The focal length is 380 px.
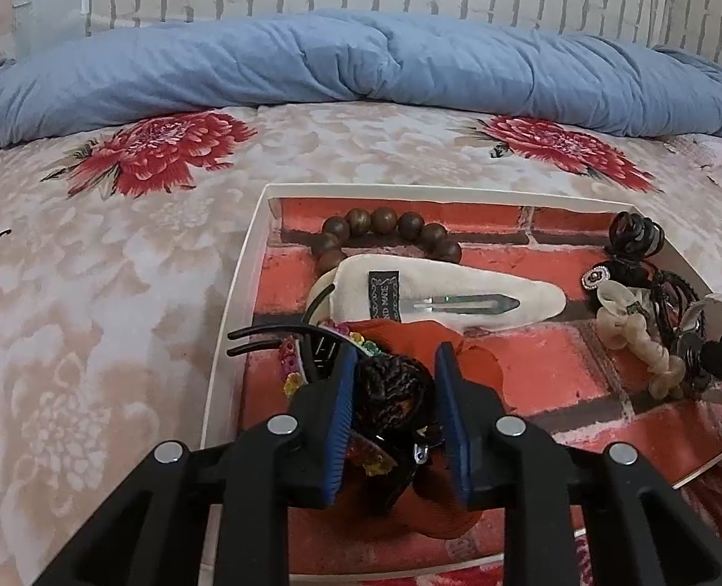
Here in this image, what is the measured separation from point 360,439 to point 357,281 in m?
0.08

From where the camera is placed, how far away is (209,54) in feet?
1.52

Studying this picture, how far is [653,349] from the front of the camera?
0.17 metres

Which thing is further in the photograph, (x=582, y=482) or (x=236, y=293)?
(x=236, y=293)

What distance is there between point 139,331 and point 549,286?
0.24 m

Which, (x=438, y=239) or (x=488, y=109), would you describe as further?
(x=488, y=109)

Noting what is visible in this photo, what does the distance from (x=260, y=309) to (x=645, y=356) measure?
8.94 inches

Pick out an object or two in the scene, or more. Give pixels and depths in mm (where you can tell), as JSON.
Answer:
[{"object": "brown bead bracelet", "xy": [388, 232]}, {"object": "dark braided hair tie", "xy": [391, 393]}, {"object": "orange scrunchie", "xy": [473, 357], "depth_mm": 156}, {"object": "jewelry tray", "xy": [238, 302], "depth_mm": 185}, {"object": "floral bedspread", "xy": [64, 314]}, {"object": "cream hair clip", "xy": [455, 296], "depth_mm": 187}]

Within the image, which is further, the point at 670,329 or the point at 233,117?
the point at 233,117

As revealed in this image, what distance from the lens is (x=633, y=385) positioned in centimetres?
17.8

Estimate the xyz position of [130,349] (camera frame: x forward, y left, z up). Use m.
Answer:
(0.184, 0.131, -0.034)

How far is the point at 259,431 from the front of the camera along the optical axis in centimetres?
7.8

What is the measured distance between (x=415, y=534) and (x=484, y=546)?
29 millimetres

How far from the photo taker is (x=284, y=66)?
0.49 m

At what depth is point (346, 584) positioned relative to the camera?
11.1 centimetres

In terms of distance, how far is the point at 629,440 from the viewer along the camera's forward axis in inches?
5.98

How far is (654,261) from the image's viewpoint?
10.22 inches

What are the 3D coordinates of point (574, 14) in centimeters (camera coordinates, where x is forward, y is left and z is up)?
(76.4, -63.1, 83.4)
